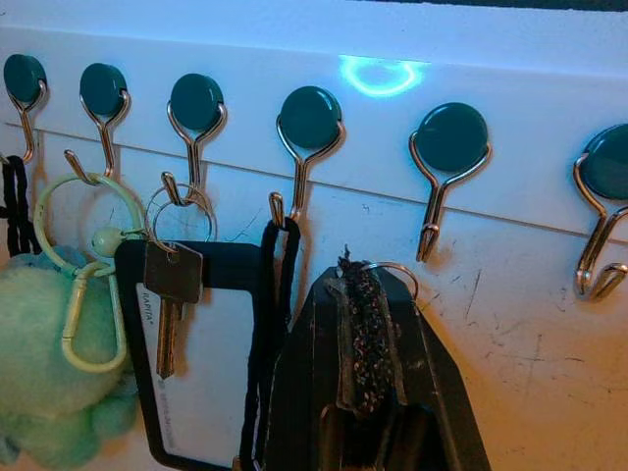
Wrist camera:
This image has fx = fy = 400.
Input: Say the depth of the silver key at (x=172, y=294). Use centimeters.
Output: 13.9 cm
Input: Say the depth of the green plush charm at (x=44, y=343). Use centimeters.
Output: 13.9 cm
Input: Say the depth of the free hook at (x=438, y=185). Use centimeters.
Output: 11.0 cm
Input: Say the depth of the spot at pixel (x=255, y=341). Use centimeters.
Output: 13.5 cm
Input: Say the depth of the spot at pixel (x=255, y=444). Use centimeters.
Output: 14.7 cm
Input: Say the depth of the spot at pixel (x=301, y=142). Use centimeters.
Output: 12.0 cm
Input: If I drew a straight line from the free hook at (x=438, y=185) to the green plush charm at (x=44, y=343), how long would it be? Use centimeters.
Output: 14.5 cm
